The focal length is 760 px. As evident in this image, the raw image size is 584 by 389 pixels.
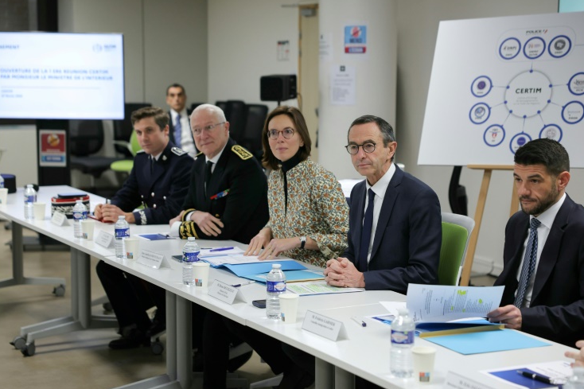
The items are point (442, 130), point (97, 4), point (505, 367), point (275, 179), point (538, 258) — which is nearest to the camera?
point (505, 367)

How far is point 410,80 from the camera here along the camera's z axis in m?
7.07

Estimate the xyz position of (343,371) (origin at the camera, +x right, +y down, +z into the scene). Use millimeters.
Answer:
(154, 531, 2274)

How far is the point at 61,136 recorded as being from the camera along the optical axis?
7295mm

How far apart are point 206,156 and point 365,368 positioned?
236 centimetres

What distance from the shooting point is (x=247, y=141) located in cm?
930

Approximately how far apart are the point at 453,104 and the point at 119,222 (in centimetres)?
228

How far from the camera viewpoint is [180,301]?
3.33 metres

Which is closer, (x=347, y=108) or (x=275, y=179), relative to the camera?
(x=275, y=179)

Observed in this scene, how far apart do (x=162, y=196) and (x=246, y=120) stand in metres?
4.79

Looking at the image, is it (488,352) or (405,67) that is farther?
(405,67)

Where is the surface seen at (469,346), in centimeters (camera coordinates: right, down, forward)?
(50, 43, 216)

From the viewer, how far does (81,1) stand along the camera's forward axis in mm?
10151

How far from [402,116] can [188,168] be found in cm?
303

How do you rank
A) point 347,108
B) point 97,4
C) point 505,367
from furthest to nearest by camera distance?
point 97,4 → point 347,108 → point 505,367

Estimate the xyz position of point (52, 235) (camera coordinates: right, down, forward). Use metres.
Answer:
(-1.33, 0.23, 4.21)

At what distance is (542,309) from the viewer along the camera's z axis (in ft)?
8.02

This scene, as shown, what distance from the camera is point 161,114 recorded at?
477cm

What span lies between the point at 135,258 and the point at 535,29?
269cm

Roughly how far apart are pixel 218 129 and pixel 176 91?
5.23 metres

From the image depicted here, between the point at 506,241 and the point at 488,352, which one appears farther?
the point at 506,241

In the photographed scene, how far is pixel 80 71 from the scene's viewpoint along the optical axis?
7128 mm

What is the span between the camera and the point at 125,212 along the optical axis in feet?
16.2
